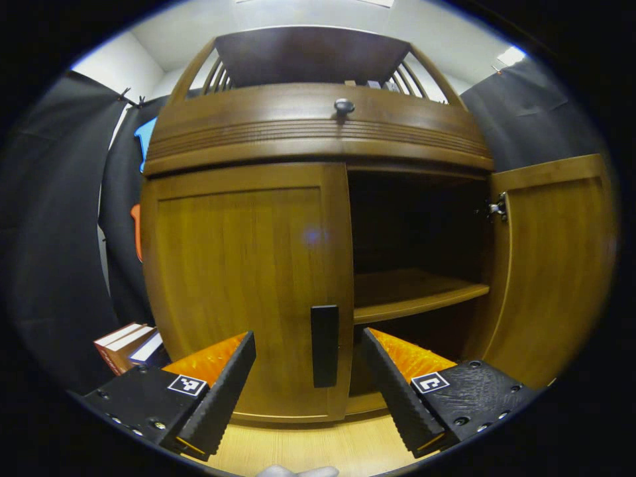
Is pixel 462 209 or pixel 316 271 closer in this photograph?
pixel 316 271

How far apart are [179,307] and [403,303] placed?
0.980 feet

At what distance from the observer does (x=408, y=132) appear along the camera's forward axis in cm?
23.1

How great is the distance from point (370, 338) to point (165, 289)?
0.240m

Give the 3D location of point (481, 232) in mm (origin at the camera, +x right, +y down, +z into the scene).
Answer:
(288, -12, 293)

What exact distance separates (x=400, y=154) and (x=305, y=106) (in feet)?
0.453

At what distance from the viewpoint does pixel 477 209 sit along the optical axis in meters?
0.296

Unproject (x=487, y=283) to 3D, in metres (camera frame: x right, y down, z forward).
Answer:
(0.296, 0.087, 0.273)

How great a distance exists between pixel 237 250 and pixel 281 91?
245mm

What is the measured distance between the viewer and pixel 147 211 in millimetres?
201

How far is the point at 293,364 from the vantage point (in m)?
0.227

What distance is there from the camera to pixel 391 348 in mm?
111

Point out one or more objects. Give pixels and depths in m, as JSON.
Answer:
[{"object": "handle", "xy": [325, 344], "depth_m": 0.205}]

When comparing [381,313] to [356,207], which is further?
[356,207]

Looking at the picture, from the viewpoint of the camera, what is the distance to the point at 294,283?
224 mm

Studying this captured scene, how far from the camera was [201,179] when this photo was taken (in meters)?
0.209

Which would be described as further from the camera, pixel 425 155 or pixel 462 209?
pixel 462 209

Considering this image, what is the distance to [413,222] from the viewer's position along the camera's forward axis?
560 millimetres
